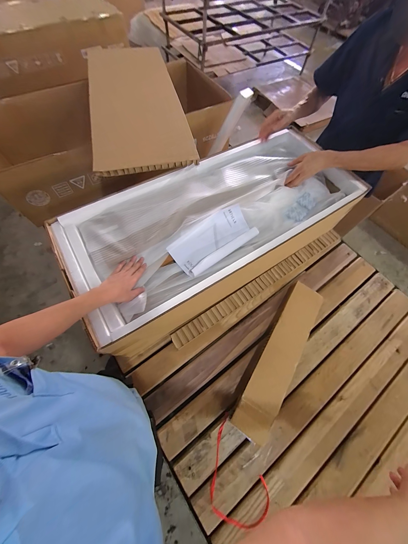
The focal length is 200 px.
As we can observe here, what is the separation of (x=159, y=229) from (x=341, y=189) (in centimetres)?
72.2

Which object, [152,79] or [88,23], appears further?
[88,23]

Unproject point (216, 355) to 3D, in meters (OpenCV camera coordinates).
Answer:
(0.047, 0.323, 0.787)

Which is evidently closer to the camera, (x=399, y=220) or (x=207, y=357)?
(x=207, y=357)

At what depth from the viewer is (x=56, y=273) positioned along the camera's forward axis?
5.741 ft

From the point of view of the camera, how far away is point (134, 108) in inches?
53.21

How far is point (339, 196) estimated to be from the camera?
80.2 centimetres

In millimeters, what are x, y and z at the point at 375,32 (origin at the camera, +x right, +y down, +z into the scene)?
(569, -795, 677)

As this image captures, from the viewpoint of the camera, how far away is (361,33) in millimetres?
705

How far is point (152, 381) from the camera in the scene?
741 mm

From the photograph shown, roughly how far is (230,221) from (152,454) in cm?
68.0

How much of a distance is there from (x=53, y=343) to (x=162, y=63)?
1.959 meters

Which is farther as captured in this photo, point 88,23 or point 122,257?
point 88,23

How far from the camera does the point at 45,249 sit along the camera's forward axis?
1818 millimetres

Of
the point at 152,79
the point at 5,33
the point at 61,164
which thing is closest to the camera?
the point at 61,164

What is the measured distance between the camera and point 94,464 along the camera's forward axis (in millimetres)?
249

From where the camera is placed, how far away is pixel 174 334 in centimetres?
78.6

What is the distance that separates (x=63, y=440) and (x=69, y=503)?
6.5cm

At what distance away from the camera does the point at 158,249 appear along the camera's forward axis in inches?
27.01

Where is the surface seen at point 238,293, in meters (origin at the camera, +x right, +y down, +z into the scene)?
(0.140, 0.086, 0.827)

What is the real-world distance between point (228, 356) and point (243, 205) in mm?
568

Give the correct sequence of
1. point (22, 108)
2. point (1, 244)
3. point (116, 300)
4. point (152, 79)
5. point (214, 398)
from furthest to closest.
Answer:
point (1, 244) → point (152, 79) → point (22, 108) → point (214, 398) → point (116, 300)

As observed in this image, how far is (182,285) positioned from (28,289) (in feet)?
5.722
